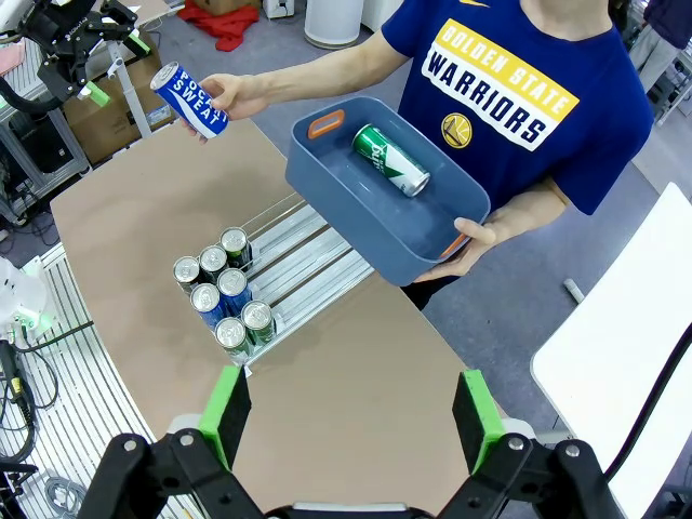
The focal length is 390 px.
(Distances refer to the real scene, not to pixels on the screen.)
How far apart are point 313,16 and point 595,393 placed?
2.74 m

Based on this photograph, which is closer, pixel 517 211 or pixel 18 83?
pixel 517 211

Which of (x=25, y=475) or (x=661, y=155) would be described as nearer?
(x=25, y=475)

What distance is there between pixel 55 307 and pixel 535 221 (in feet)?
3.78

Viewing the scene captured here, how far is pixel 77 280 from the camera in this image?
2.768 feet

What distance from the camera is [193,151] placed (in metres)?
0.99

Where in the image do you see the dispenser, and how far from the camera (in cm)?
(308, 254), 85.4 cm

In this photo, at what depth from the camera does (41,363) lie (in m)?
0.79

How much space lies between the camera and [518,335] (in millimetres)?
1665

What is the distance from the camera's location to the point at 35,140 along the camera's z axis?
1.85 m

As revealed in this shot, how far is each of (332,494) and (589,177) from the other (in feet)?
2.40

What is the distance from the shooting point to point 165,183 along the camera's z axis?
37.50 inches

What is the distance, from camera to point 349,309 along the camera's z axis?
0.80 metres

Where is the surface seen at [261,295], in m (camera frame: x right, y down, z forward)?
(-0.154, 0.053, 0.815)

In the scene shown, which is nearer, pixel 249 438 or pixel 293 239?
pixel 249 438

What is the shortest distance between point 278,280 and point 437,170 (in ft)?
1.32

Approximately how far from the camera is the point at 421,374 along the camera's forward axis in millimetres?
739

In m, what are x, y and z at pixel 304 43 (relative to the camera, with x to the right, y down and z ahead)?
(-0.222, -1.659, 2.559)
